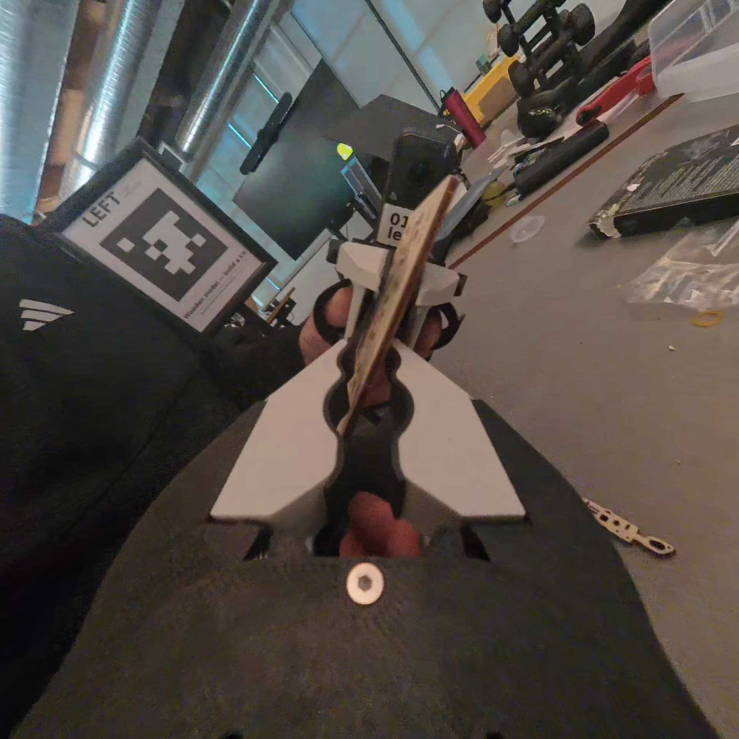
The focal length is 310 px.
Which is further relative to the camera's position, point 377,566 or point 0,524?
point 0,524

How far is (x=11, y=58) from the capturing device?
6.249ft

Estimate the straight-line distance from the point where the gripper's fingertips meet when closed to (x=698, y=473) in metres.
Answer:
0.18

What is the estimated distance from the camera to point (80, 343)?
0.727 ft

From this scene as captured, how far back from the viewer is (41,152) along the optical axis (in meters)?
2.43

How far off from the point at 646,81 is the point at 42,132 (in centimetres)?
369.4

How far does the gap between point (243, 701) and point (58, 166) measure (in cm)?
484.3

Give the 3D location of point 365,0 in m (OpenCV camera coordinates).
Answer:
(-0.046, -4.197, 3.531)

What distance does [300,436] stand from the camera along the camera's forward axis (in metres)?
0.08

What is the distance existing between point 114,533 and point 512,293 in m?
0.43

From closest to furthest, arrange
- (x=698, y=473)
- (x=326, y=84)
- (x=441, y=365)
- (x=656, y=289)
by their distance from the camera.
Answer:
(x=698, y=473) < (x=656, y=289) < (x=441, y=365) < (x=326, y=84)

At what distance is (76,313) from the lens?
23.5cm

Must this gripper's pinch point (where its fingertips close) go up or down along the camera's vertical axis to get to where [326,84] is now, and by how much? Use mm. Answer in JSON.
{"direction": "up", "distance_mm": 2602}

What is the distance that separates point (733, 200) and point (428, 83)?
5.06 metres

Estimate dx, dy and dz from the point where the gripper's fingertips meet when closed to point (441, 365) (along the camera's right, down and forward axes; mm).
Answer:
(90, 10, 237)

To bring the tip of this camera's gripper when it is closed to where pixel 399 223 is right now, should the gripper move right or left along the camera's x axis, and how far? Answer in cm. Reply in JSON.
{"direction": "right", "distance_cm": 2.3}

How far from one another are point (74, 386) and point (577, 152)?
2.222 feet

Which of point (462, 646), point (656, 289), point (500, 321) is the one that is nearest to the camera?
point (462, 646)

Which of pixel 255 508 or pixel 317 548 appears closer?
pixel 255 508

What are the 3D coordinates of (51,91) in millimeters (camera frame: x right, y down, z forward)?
(-2233, -1955, 2177)

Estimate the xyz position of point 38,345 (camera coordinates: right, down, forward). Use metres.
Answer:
(-0.217, -0.016, 0.203)

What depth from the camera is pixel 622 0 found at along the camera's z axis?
3190 millimetres

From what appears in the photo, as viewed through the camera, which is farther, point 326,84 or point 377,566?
point 326,84

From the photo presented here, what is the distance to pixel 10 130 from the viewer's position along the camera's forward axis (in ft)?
7.10

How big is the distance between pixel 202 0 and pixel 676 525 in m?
5.22

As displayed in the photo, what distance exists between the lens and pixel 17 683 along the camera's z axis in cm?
12.7

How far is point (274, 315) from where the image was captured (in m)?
2.89
